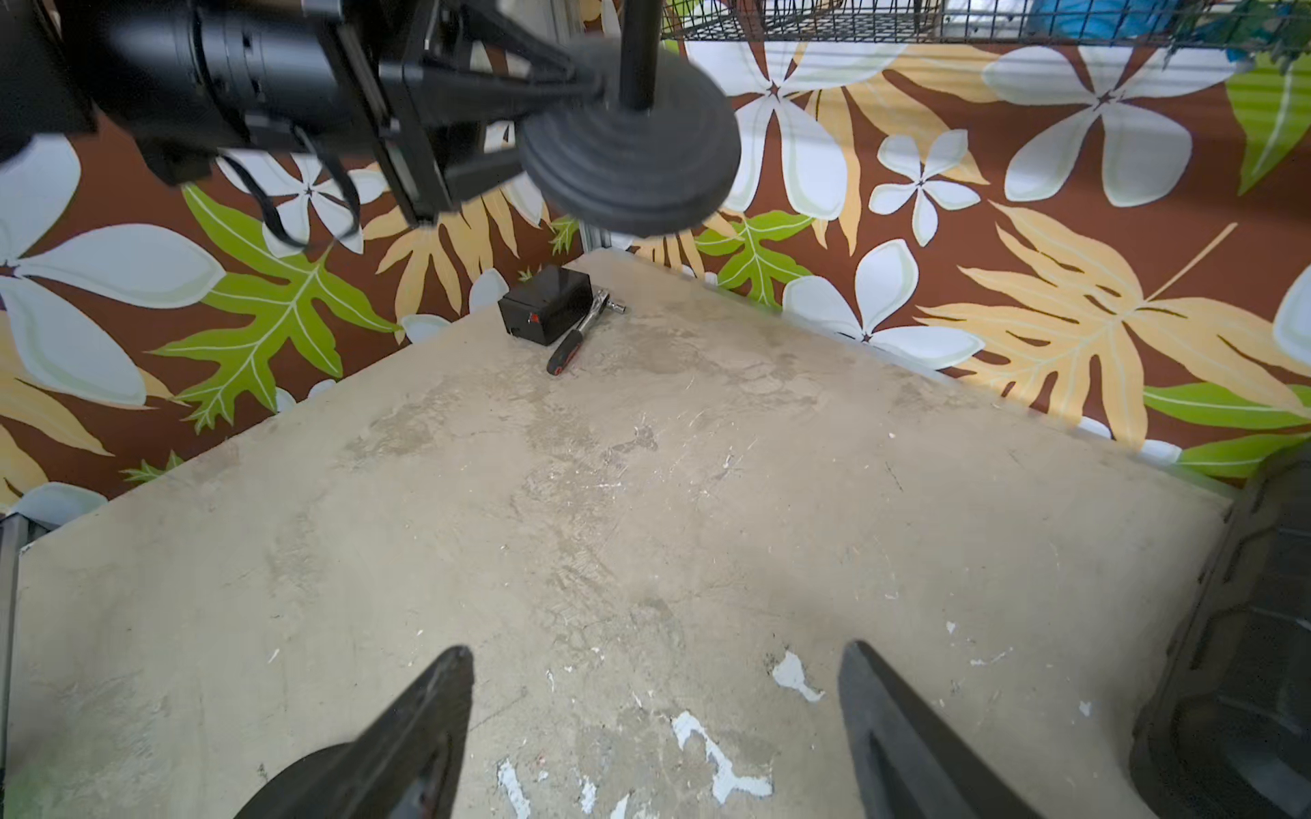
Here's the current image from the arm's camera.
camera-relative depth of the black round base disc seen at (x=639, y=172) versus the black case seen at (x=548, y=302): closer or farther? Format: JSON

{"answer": "closer"}

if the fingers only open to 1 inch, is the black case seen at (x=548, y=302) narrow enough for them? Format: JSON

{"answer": false}

